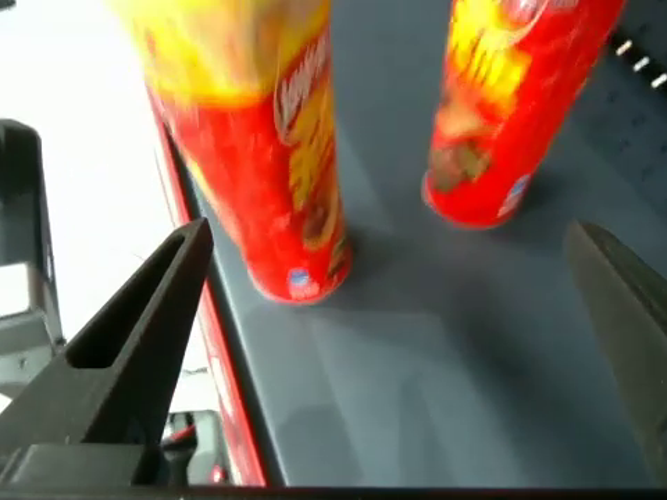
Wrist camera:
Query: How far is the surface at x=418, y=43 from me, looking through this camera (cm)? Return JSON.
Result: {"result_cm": 39.6}
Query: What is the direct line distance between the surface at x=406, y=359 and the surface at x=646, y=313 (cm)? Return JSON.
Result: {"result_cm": 18.7}
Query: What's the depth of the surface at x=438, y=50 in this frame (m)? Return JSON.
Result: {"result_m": 0.389}
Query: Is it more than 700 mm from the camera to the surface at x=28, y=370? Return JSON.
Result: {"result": false}
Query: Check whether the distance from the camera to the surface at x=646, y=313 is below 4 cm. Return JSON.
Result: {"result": false}
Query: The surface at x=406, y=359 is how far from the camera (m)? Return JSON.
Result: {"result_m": 0.264}
